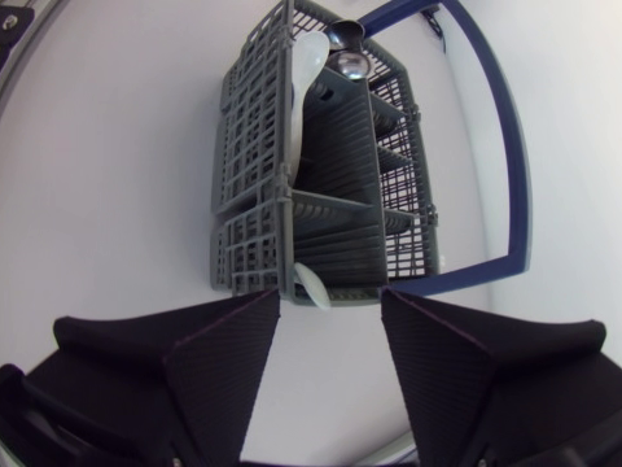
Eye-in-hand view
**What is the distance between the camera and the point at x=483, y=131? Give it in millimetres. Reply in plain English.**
The range from the camera to the point at x=483, y=131 is 683 millimetres.

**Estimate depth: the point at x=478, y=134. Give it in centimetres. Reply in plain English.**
The point at x=478, y=134 appears at a camera distance of 69.6 centimetres.

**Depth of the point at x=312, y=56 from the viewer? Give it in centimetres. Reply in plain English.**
The point at x=312, y=56 appears at a camera distance of 16.9 centimetres.

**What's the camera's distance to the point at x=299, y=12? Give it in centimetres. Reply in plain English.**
The camera is separated from the point at x=299, y=12 by 19.0 centimetres.

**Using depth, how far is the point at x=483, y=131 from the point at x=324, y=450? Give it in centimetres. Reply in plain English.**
The distance from the point at x=483, y=131 to the point at x=324, y=450 is 81.9 centimetres.

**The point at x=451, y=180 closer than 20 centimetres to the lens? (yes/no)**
No.

